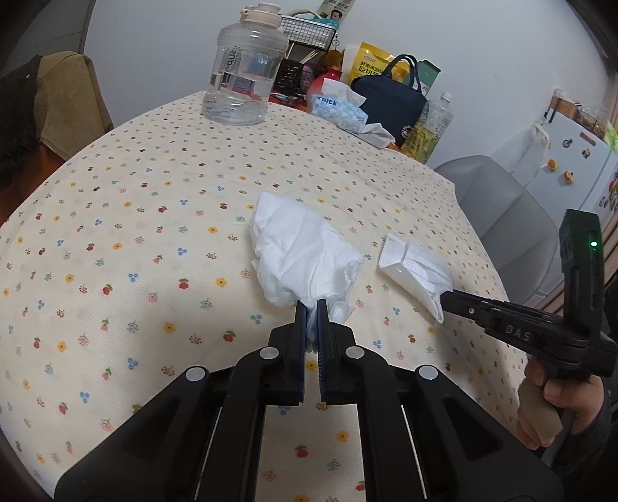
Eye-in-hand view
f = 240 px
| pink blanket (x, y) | Not visible |
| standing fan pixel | Not found |
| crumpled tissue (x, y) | <301, 255> |
